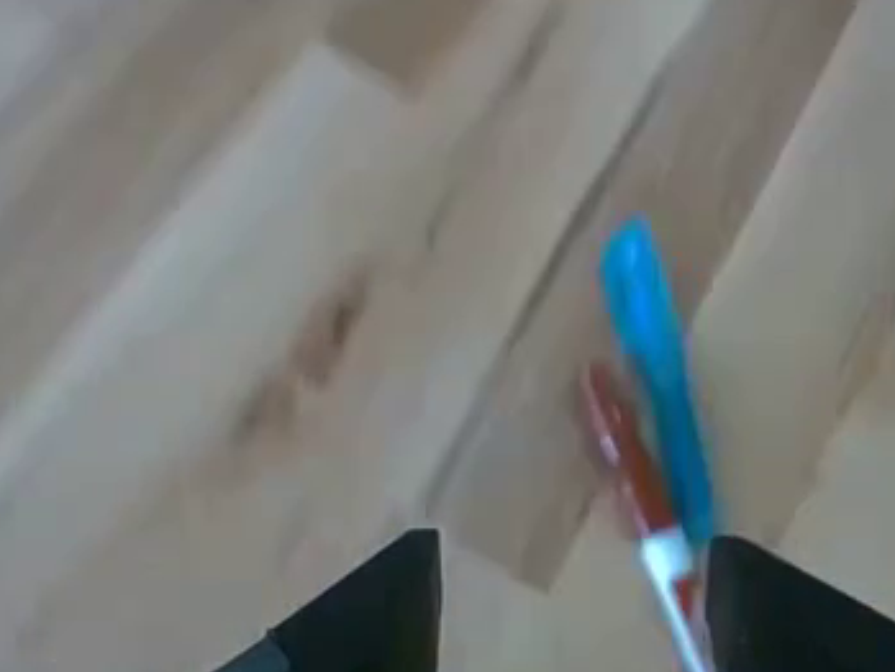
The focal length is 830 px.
[request] hmm, the red-brown cap at pixel x=642, y=488... left of my hand or right? Reply in plain English.
[reply] Easy: right.
[request] gripper pushed 4.9 centimeters where it points... still short of the red-brown cap at pixel x=642, y=488? Return a boolean.
[reply] true
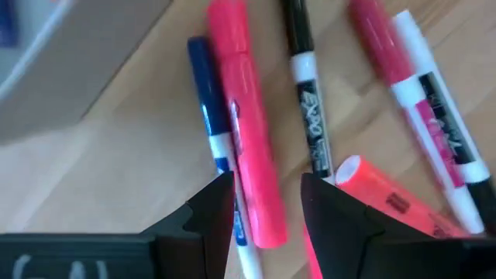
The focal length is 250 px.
[request] hmm, the pink highlighter at pixel x=248, y=132... left of my hand or right? Reply in plain English.
[reply] Easy: left.
[request] gripper pushed 0.9 centimeters where it points... still short of the blue-and-white marker at pixel x=209, y=101? Return a boolean.
[reply] true
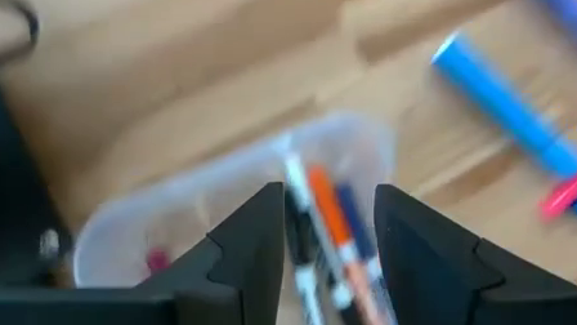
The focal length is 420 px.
[request] hmm, the dark marker at pixel x=357, y=222... left of my hand or right? Reply in plain English.
[reply] Easy: right.
[request] gripper pushed 20 centimeters where it points... still short of the dark marker at pixel x=357, y=222? Return a boolean.
[reply] false
